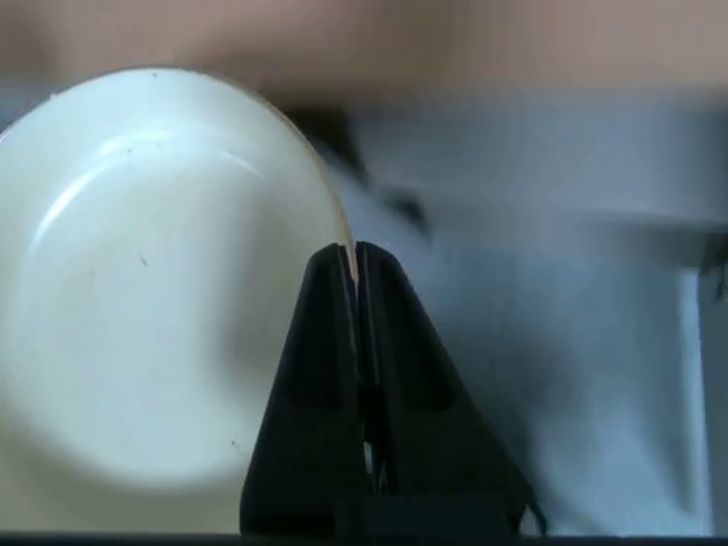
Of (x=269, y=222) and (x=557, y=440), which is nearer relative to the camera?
(x=269, y=222)

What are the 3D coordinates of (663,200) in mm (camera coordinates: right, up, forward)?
(283, 69, 498)

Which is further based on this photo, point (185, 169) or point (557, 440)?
point (557, 440)

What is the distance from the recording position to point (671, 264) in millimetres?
722

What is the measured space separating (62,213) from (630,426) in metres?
0.890

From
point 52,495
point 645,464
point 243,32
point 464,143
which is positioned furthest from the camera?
point 645,464

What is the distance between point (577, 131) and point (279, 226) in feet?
1.562

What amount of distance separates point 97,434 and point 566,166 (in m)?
0.510

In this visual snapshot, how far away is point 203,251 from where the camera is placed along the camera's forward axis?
16.3cm

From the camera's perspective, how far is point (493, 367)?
93.0 cm

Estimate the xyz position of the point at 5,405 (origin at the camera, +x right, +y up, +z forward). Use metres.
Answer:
(-0.124, -0.046, 0.159)

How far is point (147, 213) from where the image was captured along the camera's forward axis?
166 mm

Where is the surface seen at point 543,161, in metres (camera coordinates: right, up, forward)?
(0.190, 0.119, 0.547)

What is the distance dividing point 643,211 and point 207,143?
0.469m

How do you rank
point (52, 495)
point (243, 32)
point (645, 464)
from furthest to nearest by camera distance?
point (645, 464) > point (243, 32) > point (52, 495)

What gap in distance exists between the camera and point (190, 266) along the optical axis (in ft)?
0.537

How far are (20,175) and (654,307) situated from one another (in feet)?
2.876

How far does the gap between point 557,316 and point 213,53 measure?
2.549 ft

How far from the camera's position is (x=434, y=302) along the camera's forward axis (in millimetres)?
980

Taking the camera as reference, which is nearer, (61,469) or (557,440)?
(61,469)

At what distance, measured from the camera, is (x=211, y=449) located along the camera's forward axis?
156mm

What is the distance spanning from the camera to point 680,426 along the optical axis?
80.2cm

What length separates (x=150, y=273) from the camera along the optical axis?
165mm
